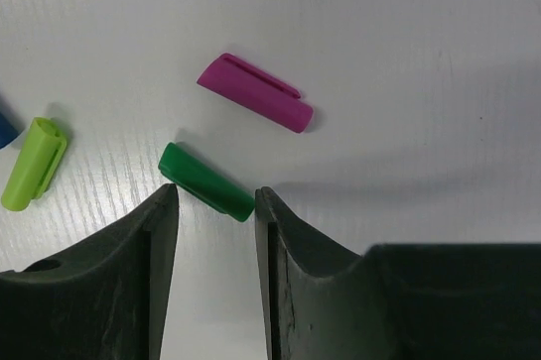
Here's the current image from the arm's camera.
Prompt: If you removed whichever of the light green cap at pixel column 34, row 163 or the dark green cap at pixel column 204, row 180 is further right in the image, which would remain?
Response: the light green cap

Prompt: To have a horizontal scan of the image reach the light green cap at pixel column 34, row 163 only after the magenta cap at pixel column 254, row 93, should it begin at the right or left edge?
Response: right

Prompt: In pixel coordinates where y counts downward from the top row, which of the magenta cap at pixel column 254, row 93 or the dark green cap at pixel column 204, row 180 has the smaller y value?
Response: the magenta cap

